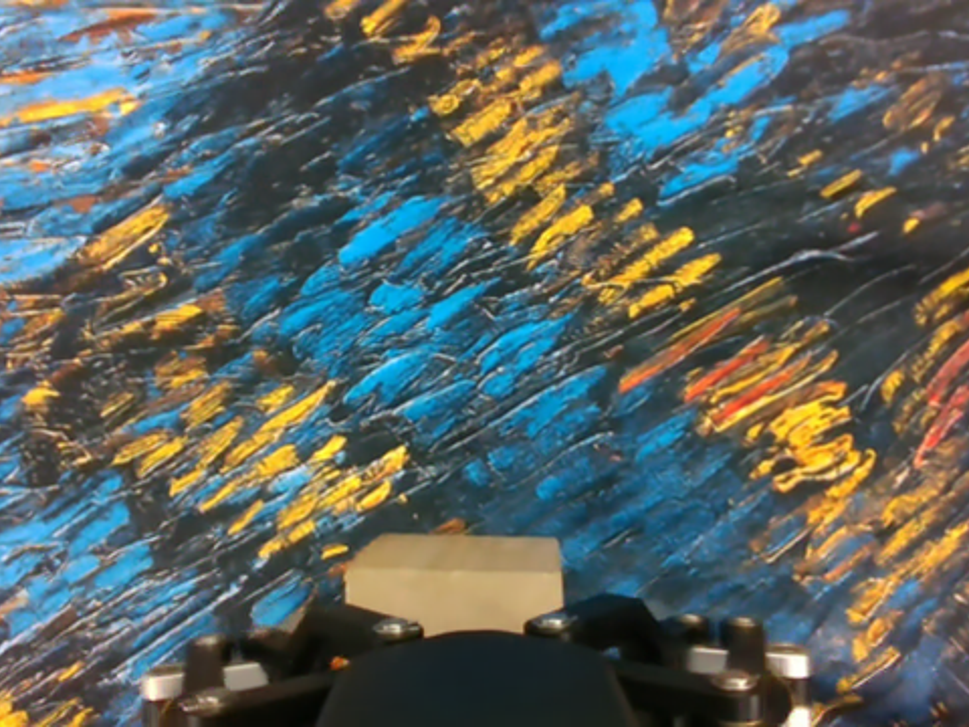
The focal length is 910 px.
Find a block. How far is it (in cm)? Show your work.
Position in the image: (453, 570)
Edges: (344, 584), (562, 584)
Size in pixels = 562 - 344 = 218 px
Real size ~ 5.8 cm
Distance = focal length * real size / size in pixels = 910 * 5.8 / 218 = 24.2 cm
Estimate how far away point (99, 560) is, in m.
0.306
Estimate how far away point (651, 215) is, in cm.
29.3
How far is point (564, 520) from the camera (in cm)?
29.6
